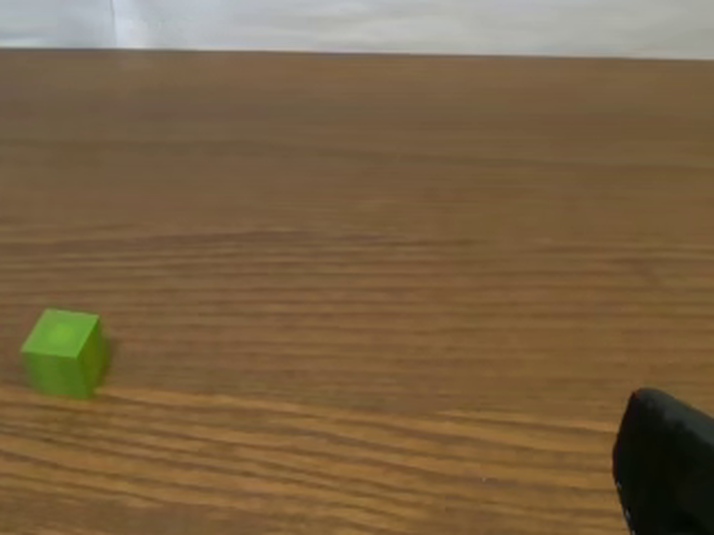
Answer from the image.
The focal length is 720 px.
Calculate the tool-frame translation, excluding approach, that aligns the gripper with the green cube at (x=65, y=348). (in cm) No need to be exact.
Left by 9 centimetres, down by 13 centimetres
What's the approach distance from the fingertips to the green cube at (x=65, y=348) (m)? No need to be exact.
0.17 metres
